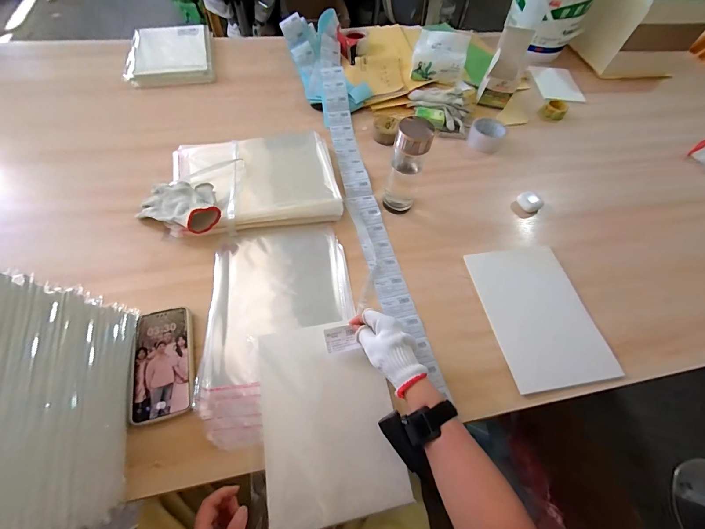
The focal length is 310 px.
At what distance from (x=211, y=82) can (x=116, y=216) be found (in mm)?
517

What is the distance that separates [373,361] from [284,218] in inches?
13.62

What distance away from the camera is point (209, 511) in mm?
351

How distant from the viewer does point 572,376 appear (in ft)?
1.777

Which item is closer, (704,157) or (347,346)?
(347,346)

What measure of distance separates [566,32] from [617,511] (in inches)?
54.84

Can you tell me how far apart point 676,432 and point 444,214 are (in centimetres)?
133.9

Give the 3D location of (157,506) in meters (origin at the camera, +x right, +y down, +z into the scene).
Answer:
(-0.289, 0.358, 0.455)

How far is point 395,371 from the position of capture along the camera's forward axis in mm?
404

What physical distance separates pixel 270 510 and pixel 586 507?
920mm

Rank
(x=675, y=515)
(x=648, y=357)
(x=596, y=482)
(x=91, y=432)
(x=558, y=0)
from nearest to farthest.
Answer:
(x=91, y=432) < (x=648, y=357) < (x=596, y=482) < (x=558, y=0) < (x=675, y=515)

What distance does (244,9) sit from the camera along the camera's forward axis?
5.981 feet

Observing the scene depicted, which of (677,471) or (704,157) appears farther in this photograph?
(677,471)

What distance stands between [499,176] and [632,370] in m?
0.468

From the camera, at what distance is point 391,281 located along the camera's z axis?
0.577m

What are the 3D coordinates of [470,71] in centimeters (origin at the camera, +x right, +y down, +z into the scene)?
(38.9, -63.8, 101.7)

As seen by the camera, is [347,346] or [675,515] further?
[675,515]

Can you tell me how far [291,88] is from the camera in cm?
91.0

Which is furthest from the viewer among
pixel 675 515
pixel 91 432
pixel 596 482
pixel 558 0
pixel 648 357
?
pixel 675 515

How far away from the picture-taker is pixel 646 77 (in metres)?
1.049

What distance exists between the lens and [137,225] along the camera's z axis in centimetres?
62.1

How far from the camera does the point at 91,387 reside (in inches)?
14.93

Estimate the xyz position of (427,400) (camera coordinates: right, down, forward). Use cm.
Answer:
(9.3, 16.9, 38.2)
